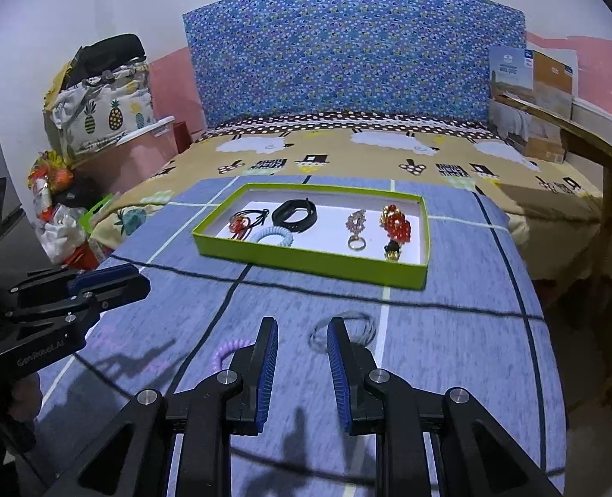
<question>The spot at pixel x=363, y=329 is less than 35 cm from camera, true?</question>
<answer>yes</answer>
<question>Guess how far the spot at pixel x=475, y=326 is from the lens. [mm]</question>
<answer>202 mm</answer>
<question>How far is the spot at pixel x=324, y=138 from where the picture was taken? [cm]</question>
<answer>99.2 cm</answer>
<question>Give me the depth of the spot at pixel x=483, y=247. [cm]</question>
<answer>28.9 cm</answer>
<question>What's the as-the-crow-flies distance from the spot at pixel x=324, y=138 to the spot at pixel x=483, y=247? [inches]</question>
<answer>33.1 in</answer>
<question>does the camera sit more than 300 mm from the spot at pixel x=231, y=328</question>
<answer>no</answer>
